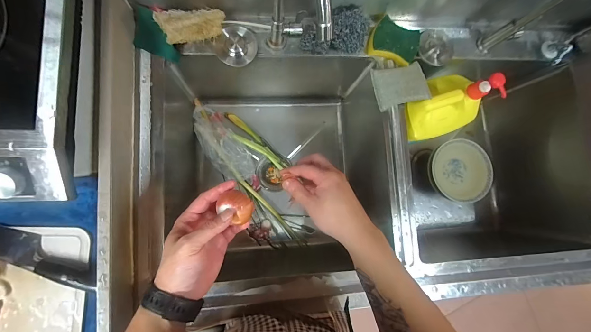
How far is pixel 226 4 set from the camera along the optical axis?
54.9cm

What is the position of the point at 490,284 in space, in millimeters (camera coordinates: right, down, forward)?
(405, 247, 564)

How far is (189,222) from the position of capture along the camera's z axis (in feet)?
1.109

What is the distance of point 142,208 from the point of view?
0.500 meters

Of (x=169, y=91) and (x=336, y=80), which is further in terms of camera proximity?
(x=336, y=80)

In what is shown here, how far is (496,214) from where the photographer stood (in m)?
0.863

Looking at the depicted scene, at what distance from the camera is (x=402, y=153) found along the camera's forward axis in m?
0.578

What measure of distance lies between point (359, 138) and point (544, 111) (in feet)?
1.683

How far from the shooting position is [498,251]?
31.48 inches

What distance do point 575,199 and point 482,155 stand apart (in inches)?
8.92

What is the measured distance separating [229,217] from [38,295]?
0.375m

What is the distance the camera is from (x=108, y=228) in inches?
16.68

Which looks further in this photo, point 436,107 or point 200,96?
point 200,96

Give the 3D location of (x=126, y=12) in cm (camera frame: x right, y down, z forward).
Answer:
(-31.1, -28.4, 50.0)

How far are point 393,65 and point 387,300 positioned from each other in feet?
1.598

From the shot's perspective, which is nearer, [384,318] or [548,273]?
[384,318]

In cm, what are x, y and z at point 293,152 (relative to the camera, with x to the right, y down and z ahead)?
(-0.7, -4.0, 82.7)

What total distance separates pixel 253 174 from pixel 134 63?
40.1 cm

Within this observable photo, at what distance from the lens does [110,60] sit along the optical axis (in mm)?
448

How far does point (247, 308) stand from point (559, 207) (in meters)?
0.852

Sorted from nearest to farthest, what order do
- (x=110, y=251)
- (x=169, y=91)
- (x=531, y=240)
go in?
(x=110, y=251) → (x=169, y=91) → (x=531, y=240)

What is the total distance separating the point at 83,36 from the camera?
0.466 metres

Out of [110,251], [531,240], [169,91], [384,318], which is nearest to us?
[384,318]
